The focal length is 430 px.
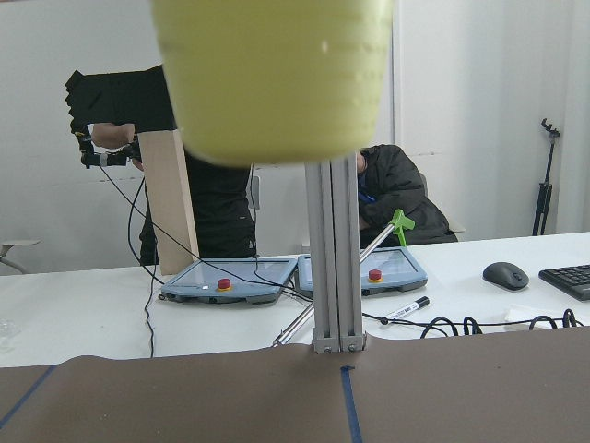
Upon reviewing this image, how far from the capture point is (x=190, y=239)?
1204mm

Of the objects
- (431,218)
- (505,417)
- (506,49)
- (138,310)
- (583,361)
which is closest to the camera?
(505,417)

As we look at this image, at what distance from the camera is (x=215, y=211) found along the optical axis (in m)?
1.466

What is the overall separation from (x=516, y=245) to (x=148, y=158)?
105.8 centimetres

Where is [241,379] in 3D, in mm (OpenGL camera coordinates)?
(-68, -195, -536)

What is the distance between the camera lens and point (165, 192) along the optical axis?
1166 millimetres

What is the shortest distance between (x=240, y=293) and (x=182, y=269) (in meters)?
0.311

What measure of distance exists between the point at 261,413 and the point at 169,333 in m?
0.472

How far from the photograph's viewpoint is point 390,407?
18.38 inches

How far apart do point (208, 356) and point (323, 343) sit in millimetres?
161

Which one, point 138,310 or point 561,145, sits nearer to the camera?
point 138,310

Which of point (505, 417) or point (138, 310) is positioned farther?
point (138, 310)

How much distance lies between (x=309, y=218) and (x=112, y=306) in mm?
715

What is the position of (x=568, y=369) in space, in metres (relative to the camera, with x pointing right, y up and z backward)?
(0.323, -0.172, -0.505)

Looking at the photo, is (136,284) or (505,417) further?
(136,284)

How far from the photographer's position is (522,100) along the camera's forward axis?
2.408 metres

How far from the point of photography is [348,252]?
536mm

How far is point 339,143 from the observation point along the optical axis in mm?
262

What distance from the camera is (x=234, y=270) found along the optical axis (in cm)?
112.2

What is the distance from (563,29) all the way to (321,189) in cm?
238.0

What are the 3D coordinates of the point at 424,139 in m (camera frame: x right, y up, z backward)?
(0.740, 0.482, -2.458)

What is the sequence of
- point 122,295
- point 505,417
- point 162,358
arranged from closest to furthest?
point 505,417 < point 162,358 < point 122,295

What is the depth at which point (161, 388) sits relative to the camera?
532 mm
